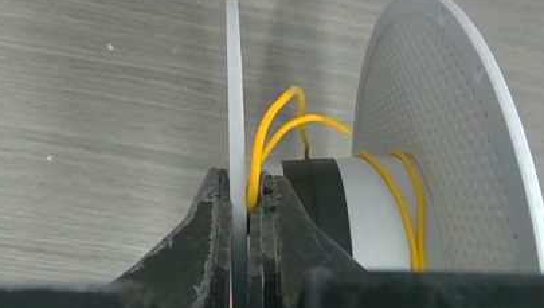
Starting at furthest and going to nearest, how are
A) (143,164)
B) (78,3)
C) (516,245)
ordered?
(143,164)
(78,3)
(516,245)

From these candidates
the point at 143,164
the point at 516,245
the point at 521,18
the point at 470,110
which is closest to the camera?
the point at 516,245

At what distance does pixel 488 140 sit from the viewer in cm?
14.7

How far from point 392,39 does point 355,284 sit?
0.19m

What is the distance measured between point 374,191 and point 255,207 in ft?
0.28

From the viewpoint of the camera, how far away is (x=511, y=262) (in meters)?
0.14

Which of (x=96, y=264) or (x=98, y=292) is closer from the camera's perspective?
(x=98, y=292)

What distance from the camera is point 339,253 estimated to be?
9.2 centimetres

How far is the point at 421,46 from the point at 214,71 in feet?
0.58

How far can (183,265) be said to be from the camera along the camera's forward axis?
86 mm

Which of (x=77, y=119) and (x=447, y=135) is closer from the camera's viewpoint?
(x=447, y=135)

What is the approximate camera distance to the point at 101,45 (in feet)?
1.07

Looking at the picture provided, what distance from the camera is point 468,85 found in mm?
156

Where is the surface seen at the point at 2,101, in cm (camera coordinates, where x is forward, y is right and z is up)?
(32.3, -15.3, 3.0)

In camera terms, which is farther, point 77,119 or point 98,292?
point 77,119

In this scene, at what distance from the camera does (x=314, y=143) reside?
36.1 cm

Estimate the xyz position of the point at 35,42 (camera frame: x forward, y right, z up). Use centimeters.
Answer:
(32.0, -13.3, 6.3)

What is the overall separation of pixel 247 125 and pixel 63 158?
0.11 meters

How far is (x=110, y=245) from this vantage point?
1.150ft

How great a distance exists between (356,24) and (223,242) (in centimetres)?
27.8

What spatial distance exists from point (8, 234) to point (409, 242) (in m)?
0.25

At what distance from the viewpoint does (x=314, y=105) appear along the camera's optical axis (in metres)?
0.36

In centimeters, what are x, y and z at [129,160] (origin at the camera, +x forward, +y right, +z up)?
(34.2, -8.4, -0.4)
